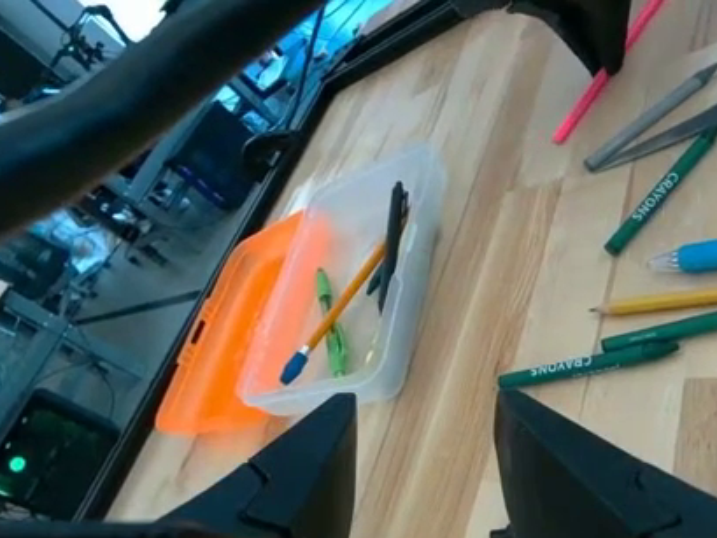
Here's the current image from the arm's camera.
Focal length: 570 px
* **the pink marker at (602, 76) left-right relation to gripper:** right
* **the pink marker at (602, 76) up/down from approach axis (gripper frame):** 3 inches up
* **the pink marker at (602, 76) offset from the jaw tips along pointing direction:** 13 inches
